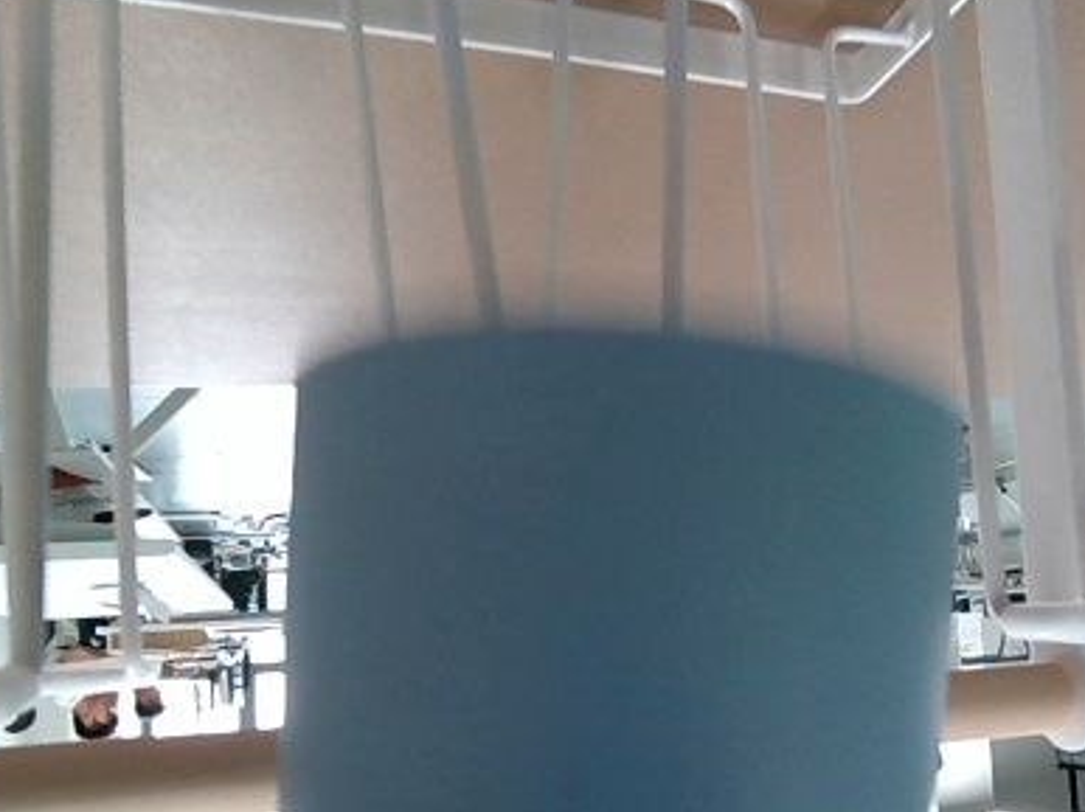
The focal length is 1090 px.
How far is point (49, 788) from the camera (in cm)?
14.7
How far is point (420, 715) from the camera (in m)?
0.095
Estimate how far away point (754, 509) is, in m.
0.093
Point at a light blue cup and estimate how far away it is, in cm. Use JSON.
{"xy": [619, 616], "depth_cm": 9.1}
